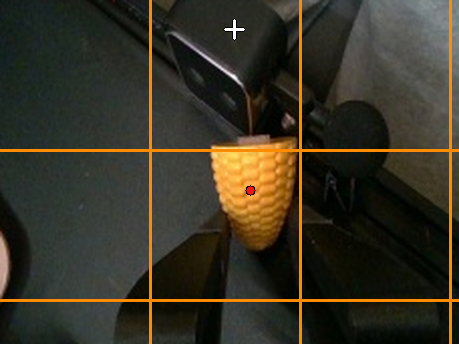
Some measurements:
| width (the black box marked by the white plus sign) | 4.6 centimeters |
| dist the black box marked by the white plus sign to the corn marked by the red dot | 4.7 centimeters |
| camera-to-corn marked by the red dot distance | 12.1 centimeters |
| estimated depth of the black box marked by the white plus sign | 12.1 centimeters |
